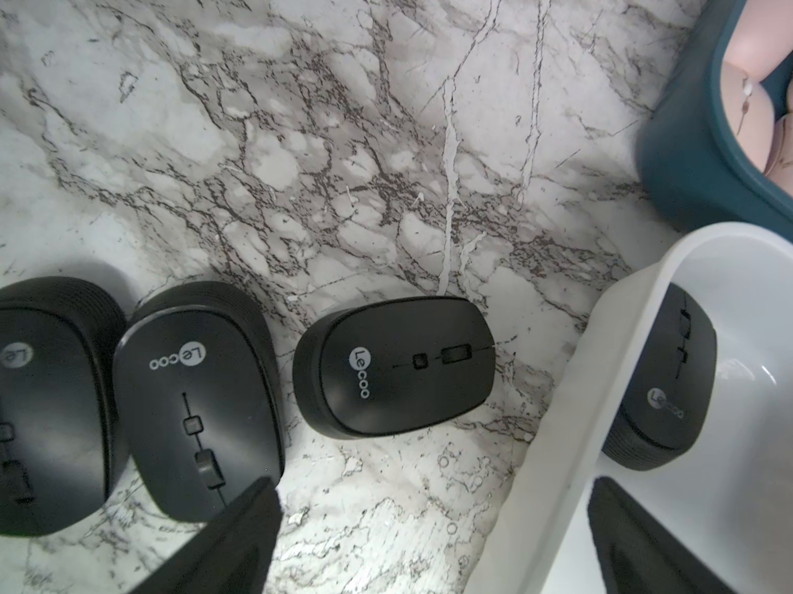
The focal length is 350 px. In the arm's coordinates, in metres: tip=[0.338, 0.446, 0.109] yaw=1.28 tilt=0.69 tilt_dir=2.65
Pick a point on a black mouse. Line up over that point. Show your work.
Black mouse: pixel (38, 448)
Going straight down, the gripper lands at: (411, 447)
Offset right in the image ~ -0.148 m
Offset up in the image ~ 0.006 m
Image right, in the arm's axes = (cos(yaw), sin(yaw)) = (cos(1.28), sin(1.28)) = (0.287, 0.958)
Image up, in the arm's axes = (-sin(yaw), cos(yaw)) = (-0.958, 0.287)
Move = offset right * image right + offset up * image up = -0.148 * (0.287, 0.958) + 0.006 * (-0.958, 0.287) = (-0.048, -0.140) m
Goal = tip + move = (0.338, 0.446) + (-0.048, -0.140) = (0.290, 0.306) m
Distance to move = sqrt((-0.048)**2 + (-0.140)**2) = 0.148 m
Lined up before moving (within 0.02 m)? 0.148 >= 0.02, so no
